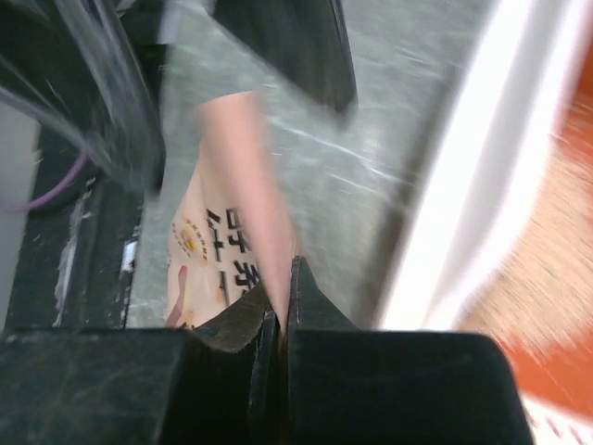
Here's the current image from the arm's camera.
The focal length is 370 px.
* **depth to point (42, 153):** 0.381 m
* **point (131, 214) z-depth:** 0.373 m
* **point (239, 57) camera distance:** 0.399 m
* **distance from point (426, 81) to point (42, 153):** 0.416 m
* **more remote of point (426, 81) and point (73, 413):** point (426, 81)
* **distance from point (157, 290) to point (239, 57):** 0.263 m
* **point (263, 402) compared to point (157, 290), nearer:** point (263, 402)
